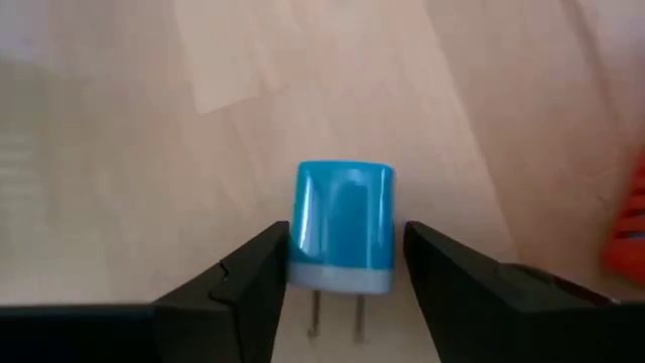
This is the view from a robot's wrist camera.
**Question:** distance gripper fingertips→the small blue plug block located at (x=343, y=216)?
**Answer:** Approximately 21 millimetres.

